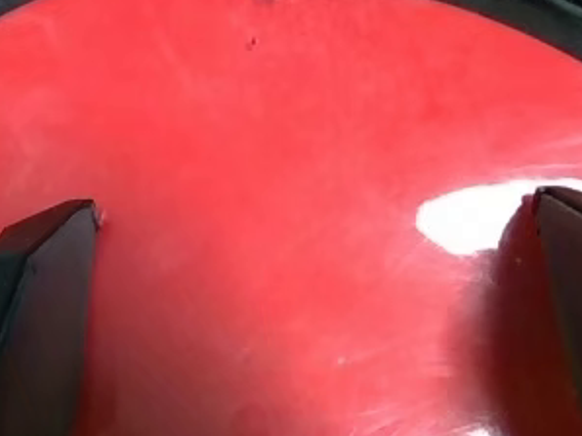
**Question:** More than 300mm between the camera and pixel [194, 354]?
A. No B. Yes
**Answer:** A.

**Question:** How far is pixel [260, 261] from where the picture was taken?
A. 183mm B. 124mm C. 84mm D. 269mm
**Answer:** B.

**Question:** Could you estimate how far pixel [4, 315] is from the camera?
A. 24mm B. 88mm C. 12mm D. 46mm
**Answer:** B.

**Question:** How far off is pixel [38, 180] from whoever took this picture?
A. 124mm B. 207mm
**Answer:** A.

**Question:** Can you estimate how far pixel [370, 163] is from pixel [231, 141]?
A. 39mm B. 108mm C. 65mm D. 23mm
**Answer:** D.

